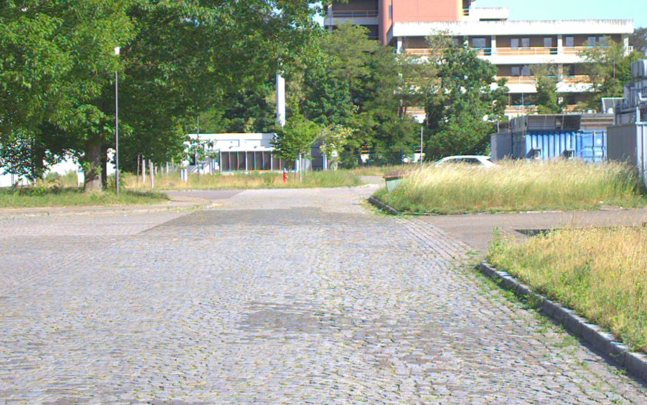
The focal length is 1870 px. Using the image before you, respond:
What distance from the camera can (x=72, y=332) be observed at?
16155mm

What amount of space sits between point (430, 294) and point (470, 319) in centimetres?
333

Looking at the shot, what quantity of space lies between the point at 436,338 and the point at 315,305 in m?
2.98

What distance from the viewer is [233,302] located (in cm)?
1914

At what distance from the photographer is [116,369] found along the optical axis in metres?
13.4

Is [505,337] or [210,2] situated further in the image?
[210,2]

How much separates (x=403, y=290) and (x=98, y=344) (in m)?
6.94

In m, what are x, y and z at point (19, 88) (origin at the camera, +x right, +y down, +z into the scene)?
(-8.48, -3.16, 52.17)

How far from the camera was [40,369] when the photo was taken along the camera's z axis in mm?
13497

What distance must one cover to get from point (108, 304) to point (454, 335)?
189 inches

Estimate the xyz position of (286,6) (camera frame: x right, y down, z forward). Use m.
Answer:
(-1.34, -7.05, 67.69)

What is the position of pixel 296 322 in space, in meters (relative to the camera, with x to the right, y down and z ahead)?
(-0.24, 1.08, 16.89)

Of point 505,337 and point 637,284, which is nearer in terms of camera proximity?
point 505,337

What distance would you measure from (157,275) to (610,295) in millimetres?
7892

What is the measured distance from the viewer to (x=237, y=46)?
65.3m

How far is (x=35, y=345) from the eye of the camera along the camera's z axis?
50.0 feet

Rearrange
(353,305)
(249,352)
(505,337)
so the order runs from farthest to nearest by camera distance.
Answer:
(353,305), (505,337), (249,352)

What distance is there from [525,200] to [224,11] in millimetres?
17662

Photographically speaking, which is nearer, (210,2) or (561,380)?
(561,380)

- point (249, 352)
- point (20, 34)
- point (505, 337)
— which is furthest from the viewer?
point (20, 34)

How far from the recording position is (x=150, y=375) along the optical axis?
12984 mm

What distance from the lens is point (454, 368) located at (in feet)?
44.7

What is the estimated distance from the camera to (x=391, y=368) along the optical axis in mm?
13578
